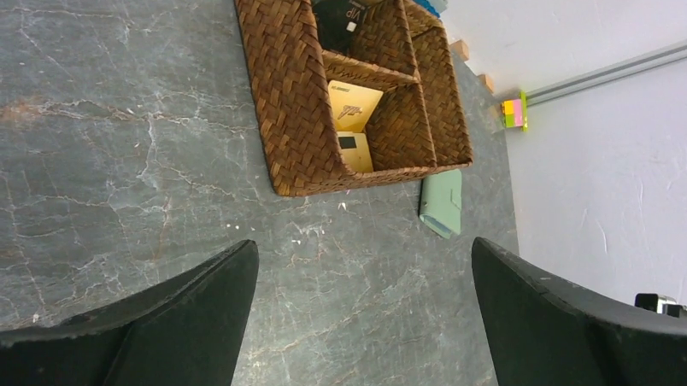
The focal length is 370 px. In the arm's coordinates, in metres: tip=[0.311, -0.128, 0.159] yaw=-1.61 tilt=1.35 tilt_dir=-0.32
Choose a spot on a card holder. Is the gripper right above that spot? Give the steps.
Card holder: at (442, 202)
Spot straight below the gripper: (186, 278)
Error right in the image ≈ 0.324 m
Error up in the image ≈ 0.130 m
Image right, in the arm's axes = (cos(yaw), sin(yaw)) = (cos(-1.61), sin(-1.61)) = (-0.039, -0.999)
Image up, in the arm's axes = (-sin(yaw), cos(yaw)) = (0.999, -0.039)
Move = error right * image right + error up * image up = 0.324 * (-0.039, -0.999) + 0.130 * (0.999, -0.039) = (0.117, -0.329) m
Goal = tip + move = (0.311, -0.128) + (0.117, -0.329) = (0.428, -0.457) m
Length of the move = sqrt(0.117^2 + (-0.329)^2) = 0.349 m
Lined up (within 0.02 m)? 0.349 >= 0.02, so no
